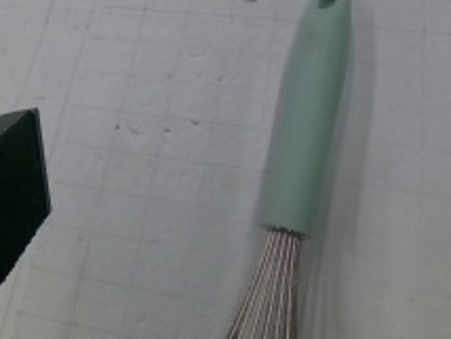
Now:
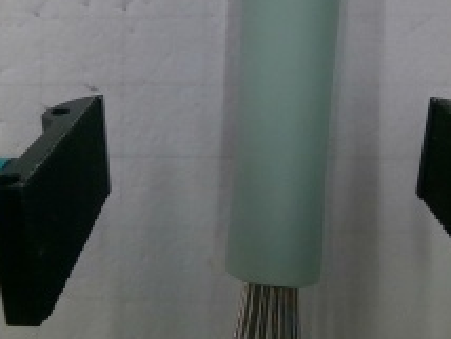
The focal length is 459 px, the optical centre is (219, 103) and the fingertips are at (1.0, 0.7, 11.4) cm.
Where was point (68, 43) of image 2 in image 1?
[185, 95]
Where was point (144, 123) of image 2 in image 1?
[221, 146]
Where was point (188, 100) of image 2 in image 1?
[250, 136]
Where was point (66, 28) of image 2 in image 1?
[185, 87]
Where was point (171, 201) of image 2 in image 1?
[231, 193]
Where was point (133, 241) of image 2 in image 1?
[204, 215]
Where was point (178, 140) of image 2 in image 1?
[240, 158]
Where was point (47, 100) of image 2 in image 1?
[167, 125]
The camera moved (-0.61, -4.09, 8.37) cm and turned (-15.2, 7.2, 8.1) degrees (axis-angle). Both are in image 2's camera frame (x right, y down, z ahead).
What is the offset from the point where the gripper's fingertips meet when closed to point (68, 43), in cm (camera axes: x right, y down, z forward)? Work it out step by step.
Match in image 1: (185, 95)
Lens distortion: small
Without the rotation = (185, 95) rotated by (15.2, -7.2, -8.1) degrees = (114, -22)
Shift in y = -22 - 43 = -65 px
Pixels from centre = -22 - 103 = -125 px
Depth = (focal length * move down - pixels from centre * move ahead) / shift = (459 * (-4.09) - (-125) * 8.37) / (-65) = (-1877.31 - (-1046.25)) / (-65) = -831.06 / (-65) = 12.8 cm
Right of the camera = (x - centre x) * depth / focal length = (68 - 219) * 12.8 / 459 = -4.2 cm
Down from the camera = (y - centre y) * depth / focal length = (43 - 103) * 12.8 / 459 = -1.7 cm
Offset = (right, down, depth) - fingertips = (-4.2, -1.7, 12.8) - (1.0, 0.7, 11.4) = (-5.2, -2.4, 1.4) cm
Would the fingertips close on that exact spot? no
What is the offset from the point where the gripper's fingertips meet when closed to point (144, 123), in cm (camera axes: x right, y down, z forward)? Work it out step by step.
Match in image 1: (221, 146)
Lens distortion: small
Without the rotation = (221, 146) rotated by (15.2, -7.2, -8.1) degrees = (160, 27)
Shift in y = 27 - 123 = -96 px
Pixels from centre = 27 - 103 = -76 px
Depth = (focal length * move down - pixels from centre * move ahead) / shift = (459 * (-4.09) - (-76) * 8.37) / (-96) = (-1877.31 - (-636.12)) / (-96) = -1241.19 / (-96) = 12.9 cm
Right of the camera = (x - centre x) * depth / focal length = (144 - 219) * 12.9 / 459 = -2.1 cm
Down from the camera = (y - centre y) * depth / focal length = (123 - 103) * 12.9 / 459 = 0.6 cm
Offset = (right, down, depth) - fingertips = (-2.1, 0.6, 12.9) - (1.0, 0.7, 11.4) = (-3.1, -0.1, 1.5) cm
Would the fingertips close on that exact spot? no
